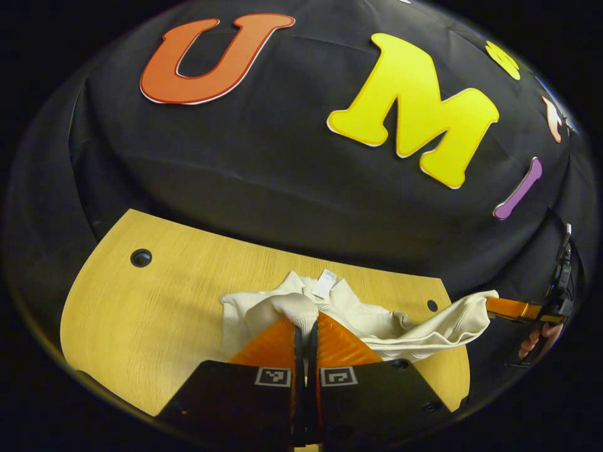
<question>distance camera the surface at (380, 209)
Give it in mm.</question>
<answer>About 424mm.</answer>
<question>Which of the surface at (311, 138) and the surface at (303, 260) is the camera farther from?</question>
<answer>The surface at (303, 260), it's more distant.</answer>
<question>What distance separates the wooden table at (160, 314) from the camera? Give it in mm.</question>
<answer>Estimated at 307mm.</answer>
<question>Now find how far the wooden table at (160, 314) is from the surface at (232, 162). Give it in mm.</question>
<answer>Somewhere around 383mm.</answer>
<question>How much further from the camera does the surface at (291, 233) appear to be than the surface at (305, 100)? Give it in mm.</question>
<answer>229mm.</answer>
<question>Can you tell if the surface at (440, 245) is closer to the camera than the surface at (232, 162)?</question>
<answer>No.</answer>
